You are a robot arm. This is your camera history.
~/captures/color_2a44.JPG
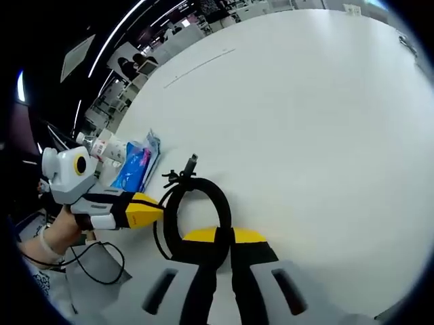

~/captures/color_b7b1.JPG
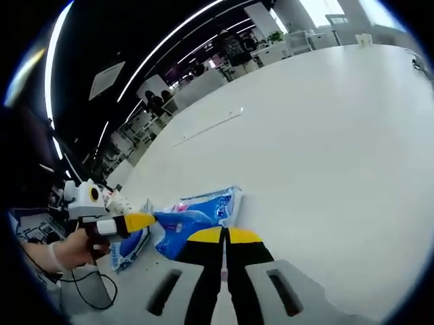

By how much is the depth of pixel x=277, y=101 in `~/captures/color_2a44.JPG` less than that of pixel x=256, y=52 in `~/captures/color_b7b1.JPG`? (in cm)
192.0

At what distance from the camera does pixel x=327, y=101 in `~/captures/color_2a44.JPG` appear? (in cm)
12.5

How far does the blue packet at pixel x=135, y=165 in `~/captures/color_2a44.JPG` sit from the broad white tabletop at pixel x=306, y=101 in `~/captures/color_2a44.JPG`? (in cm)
29.2

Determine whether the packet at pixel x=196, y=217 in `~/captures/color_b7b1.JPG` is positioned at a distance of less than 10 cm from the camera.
no

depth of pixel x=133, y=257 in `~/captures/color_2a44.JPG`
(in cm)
17.9

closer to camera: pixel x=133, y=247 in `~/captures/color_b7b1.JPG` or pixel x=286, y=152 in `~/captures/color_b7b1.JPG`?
pixel x=286, y=152 in `~/captures/color_b7b1.JPG`

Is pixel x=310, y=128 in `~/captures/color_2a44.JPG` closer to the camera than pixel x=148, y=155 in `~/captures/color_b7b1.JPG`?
yes

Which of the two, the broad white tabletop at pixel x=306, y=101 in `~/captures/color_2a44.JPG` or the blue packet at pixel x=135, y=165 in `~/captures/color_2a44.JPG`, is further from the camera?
blue packet

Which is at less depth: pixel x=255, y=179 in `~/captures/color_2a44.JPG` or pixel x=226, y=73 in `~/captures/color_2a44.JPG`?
pixel x=255, y=179 in `~/captures/color_2a44.JPG`

